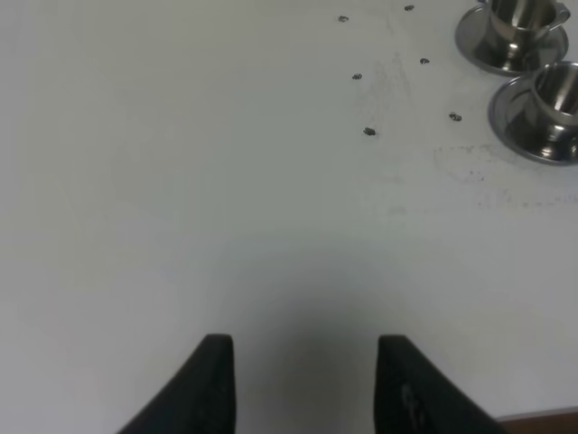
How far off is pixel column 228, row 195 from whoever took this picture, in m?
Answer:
0.43 m.
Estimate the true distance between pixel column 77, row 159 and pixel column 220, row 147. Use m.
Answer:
0.12 m.
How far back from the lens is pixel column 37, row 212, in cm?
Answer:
43 cm.
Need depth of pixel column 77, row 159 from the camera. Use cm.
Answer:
45 cm.
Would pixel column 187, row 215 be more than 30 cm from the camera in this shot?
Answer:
Yes.
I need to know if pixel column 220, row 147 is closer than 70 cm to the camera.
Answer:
Yes.
